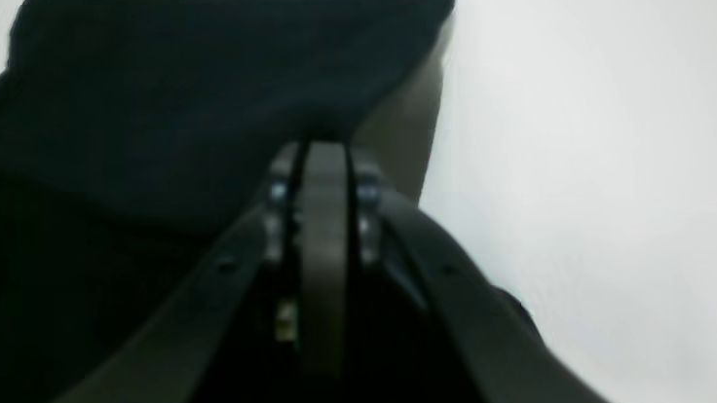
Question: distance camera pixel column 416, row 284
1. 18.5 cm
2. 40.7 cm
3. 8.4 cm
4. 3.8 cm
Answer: 3. 8.4 cm

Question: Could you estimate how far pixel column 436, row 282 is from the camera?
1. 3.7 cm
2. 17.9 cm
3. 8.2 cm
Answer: 3. 8.2 cm

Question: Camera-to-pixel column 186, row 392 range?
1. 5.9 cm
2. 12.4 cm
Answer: 1. 5.9 cm

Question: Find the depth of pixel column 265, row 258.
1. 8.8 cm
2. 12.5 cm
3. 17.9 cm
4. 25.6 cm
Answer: 1. 8.8 cm

